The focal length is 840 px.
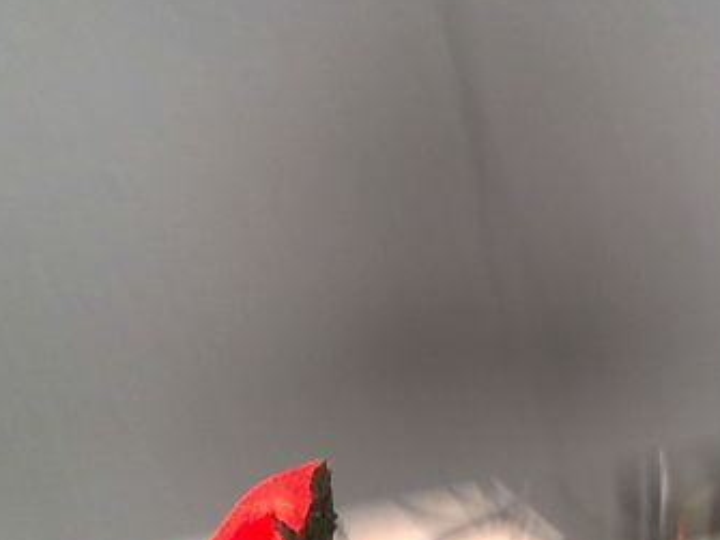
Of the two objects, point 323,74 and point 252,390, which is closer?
point 323,74

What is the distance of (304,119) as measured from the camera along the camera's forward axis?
212mm

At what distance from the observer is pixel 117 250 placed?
229 mm

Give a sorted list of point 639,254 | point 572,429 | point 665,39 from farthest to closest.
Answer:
point 572,429
point 639,254
point 665,39

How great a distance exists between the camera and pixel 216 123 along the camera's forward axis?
0.701ft

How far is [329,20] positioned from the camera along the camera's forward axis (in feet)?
0.66

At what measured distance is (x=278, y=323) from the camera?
235 mm

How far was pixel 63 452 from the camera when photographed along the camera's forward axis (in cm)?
25.5

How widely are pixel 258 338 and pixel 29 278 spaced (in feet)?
0.20

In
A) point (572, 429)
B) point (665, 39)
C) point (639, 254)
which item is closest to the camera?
point (665, 39)

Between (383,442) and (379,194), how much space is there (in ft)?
0.25

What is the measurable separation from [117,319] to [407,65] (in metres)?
0.10

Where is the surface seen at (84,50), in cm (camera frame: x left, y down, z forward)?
(6.3, -5.1, 20.9)

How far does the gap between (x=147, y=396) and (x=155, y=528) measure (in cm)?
4.7

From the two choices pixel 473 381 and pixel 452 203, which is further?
pixel 473 381

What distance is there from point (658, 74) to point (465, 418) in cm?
11.0

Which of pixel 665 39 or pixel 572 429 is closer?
pixel 665 39

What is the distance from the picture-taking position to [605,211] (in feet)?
0.71

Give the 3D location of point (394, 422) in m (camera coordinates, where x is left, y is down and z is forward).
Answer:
(-0.010, 0.045, 0.245)

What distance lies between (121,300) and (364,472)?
0.277ft

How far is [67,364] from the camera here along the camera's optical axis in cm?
24.3

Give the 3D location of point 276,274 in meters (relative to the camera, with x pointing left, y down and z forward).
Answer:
(0.022, 0.001, 0.229)

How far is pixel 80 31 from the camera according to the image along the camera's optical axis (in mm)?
207
